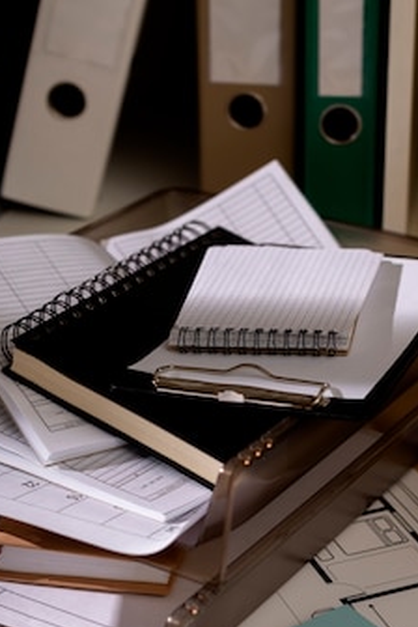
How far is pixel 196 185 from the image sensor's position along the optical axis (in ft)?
4.29

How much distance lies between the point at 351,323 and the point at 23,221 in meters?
0.42

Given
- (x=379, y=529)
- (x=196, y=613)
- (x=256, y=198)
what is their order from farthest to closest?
(x=256, y=198) > (x=379, y=529) > (x=196, y=613)

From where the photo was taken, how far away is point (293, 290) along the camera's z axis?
0.99m

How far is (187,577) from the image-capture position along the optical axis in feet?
2.71

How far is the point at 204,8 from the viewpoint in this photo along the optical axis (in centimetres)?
118

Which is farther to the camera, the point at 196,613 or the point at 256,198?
the point at 256,198

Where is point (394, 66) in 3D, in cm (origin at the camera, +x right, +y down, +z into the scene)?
(15, -19, 113)

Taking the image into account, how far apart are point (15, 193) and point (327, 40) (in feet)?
0.99

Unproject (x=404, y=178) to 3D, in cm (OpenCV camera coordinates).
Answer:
(16, -11, 116)

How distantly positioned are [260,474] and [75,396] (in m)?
0.14

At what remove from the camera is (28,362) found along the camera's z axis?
0.94 metres

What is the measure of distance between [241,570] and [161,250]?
0.32m

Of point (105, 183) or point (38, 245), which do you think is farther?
point (105, 183)

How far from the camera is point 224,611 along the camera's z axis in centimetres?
84

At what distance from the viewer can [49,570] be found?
87 cm

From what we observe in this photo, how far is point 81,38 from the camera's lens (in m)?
1.20

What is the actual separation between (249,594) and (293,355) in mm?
161

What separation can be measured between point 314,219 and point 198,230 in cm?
9

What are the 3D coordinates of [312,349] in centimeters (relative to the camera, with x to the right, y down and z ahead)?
(7, 2, 93)

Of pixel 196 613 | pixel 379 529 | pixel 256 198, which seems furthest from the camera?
pixel 256 198

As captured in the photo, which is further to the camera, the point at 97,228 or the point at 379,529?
the point at 97,228

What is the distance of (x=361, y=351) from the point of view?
0.93 metres
